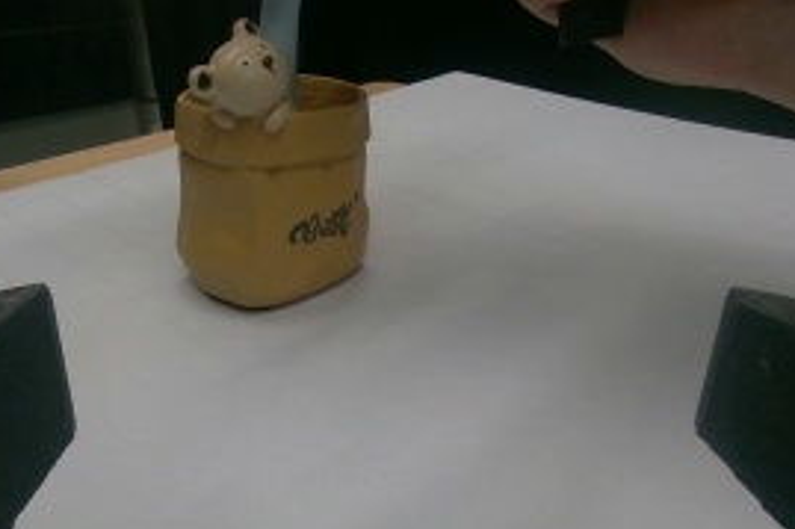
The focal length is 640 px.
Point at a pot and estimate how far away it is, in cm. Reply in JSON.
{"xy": [273, 193], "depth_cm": 24.0}
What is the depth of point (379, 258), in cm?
30.8
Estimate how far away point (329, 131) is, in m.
0.241
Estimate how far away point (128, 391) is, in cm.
22.2
